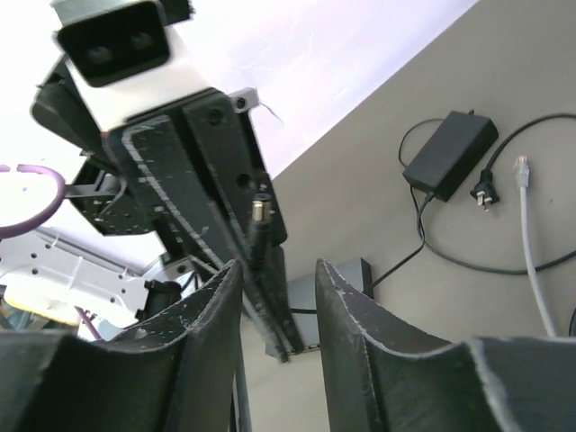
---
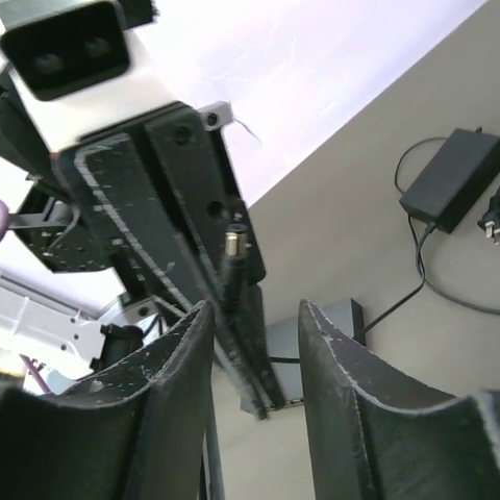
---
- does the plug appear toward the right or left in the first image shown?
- right
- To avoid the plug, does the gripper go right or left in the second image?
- left
